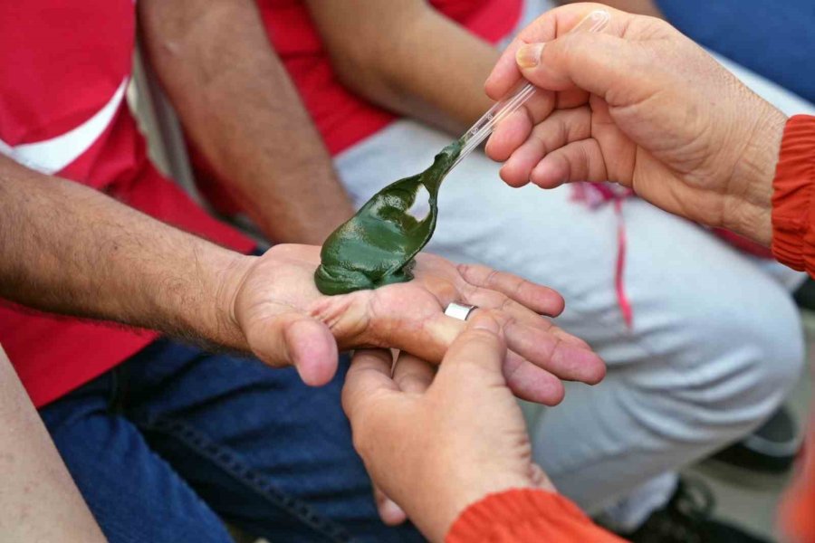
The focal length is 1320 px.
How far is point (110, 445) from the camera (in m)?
0.65
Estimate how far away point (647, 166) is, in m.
0.66
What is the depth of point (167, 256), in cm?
63.7
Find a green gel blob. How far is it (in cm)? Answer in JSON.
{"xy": [383, 234], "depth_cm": 62.5}
